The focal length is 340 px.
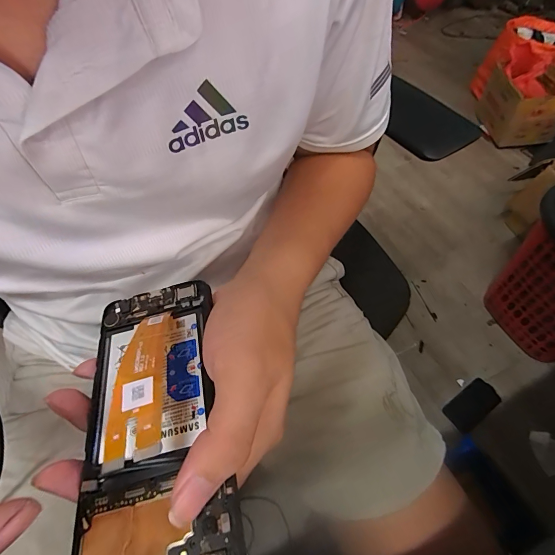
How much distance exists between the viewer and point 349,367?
1.259 ft

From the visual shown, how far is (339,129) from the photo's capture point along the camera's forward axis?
29.9 centimetres

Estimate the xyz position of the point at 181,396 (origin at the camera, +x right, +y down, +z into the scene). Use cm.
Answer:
(-5.2, 6.3, 18.5)

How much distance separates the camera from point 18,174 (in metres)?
0.187

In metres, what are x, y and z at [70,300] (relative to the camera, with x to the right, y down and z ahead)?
(-0.175, 0.018, 0.281)

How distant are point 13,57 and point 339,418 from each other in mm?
373

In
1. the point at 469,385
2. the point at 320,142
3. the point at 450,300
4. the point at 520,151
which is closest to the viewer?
the point at 320,142

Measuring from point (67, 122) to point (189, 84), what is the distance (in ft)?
0.229

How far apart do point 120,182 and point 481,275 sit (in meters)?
1.109

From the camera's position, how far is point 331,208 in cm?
29.7

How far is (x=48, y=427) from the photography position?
324mm

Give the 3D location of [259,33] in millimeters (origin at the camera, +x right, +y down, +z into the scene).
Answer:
(-11, -138, 184)

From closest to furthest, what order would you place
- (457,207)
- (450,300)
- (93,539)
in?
1. (93,539)
2. (450,300)
3. (457,207)

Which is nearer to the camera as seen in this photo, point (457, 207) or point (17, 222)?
point (17, 222)

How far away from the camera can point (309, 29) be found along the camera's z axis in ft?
0.637

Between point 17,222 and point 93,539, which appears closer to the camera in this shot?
point 93,539

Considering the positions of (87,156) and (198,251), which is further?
(198,251)

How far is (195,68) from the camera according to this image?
0.181 metres

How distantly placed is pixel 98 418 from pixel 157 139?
0.159 metres

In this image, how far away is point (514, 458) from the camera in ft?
2.592

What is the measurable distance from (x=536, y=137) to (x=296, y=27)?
1479 mm

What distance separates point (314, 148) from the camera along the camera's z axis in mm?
338

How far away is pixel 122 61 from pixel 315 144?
21.0 cm
